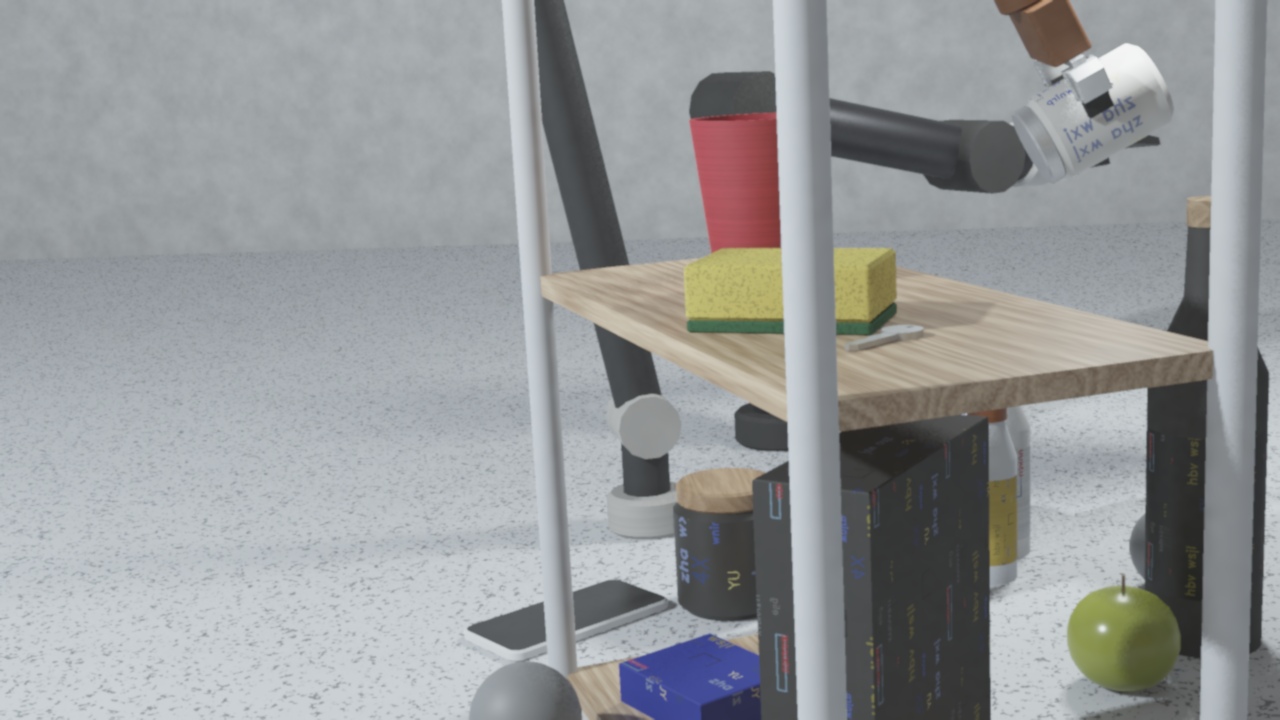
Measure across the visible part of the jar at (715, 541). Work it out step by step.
Actual span ≈ 11.3 cm
Edge pixels: (711, 619), (720, 468)
Span in the image = sqrt((720 - 711)^2 + (619 - 468)^2) = 151 px
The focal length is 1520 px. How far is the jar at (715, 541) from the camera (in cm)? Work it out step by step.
Distance from the camera = focal length * actual span / span in the image = 1520 * 11.3 / 151 = 113.7 cm
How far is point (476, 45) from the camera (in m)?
3.359
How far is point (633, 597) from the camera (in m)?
1.156
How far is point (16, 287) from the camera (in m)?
3.157
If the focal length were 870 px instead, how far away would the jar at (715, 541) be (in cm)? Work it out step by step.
Distance from the camera = focal length * actual span / span in the image = 870 * 11.3 / 151 = 65.1 cm
